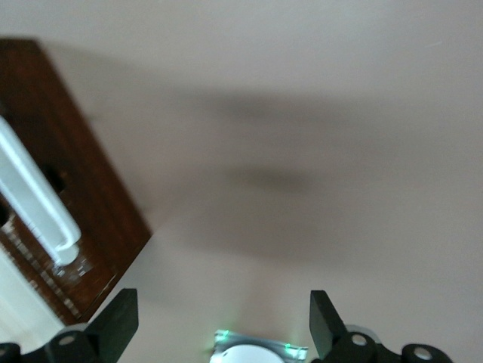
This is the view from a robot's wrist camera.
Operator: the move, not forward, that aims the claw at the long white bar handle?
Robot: 23.1 centimetres left, then 0.8 centimetres up
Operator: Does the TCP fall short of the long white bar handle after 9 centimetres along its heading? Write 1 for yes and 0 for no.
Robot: 1
